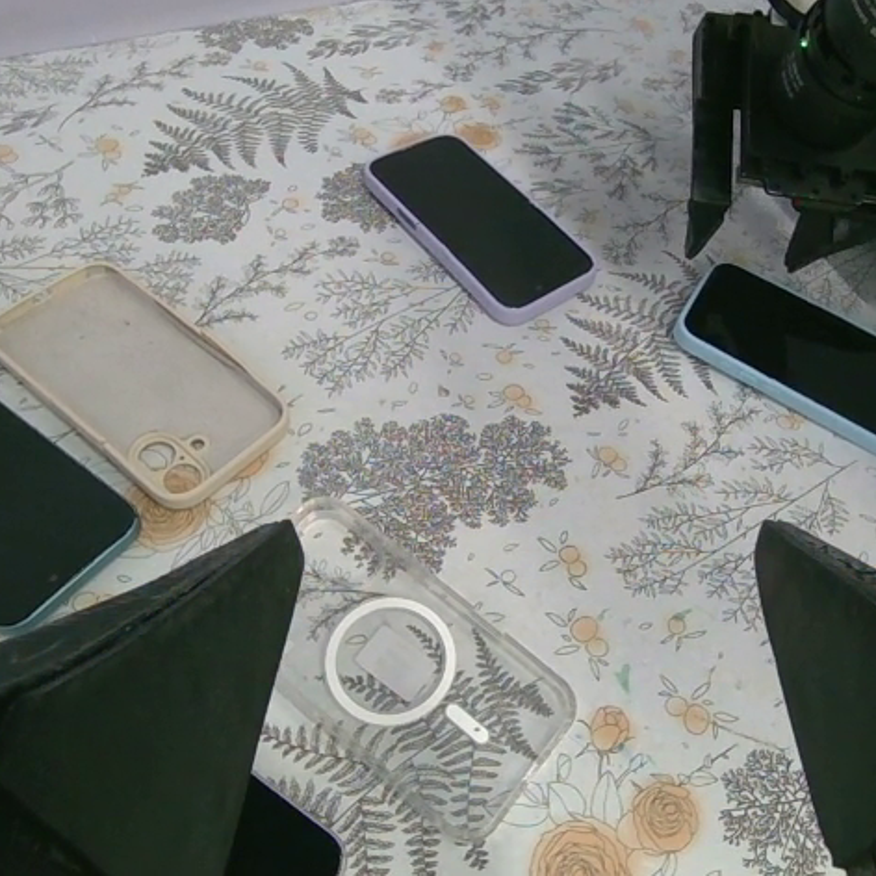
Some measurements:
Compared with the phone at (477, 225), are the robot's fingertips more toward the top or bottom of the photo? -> bottom
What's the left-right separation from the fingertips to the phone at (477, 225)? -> left: 1.1 inches
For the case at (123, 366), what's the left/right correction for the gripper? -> left: 7.9 inches
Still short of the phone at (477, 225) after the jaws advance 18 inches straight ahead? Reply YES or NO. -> NO
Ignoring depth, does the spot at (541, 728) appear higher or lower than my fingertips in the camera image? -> lower
